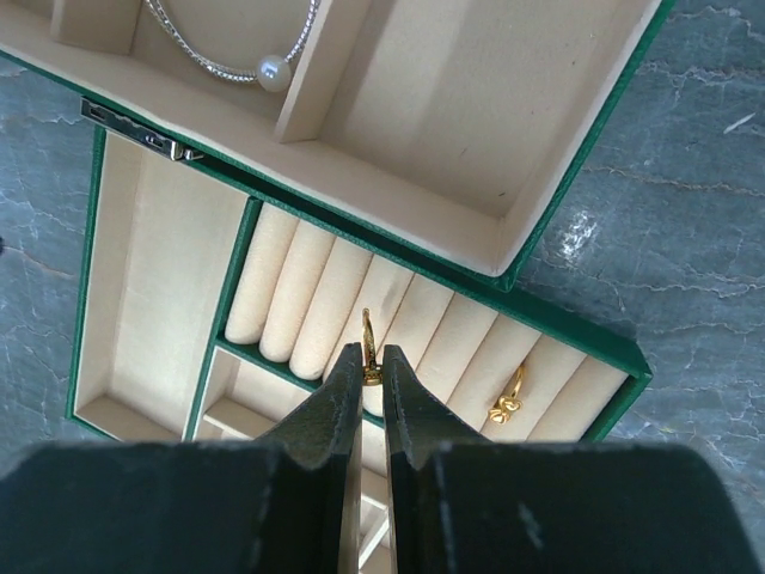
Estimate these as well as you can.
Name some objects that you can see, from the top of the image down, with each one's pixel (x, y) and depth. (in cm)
1. silver pearl bracelet: [273, 73]; 15.3 cm
2. green jewelry box: [451, 133]; 15.8 cm
3. green jewelry box: [169, 244]; 20.5 cm

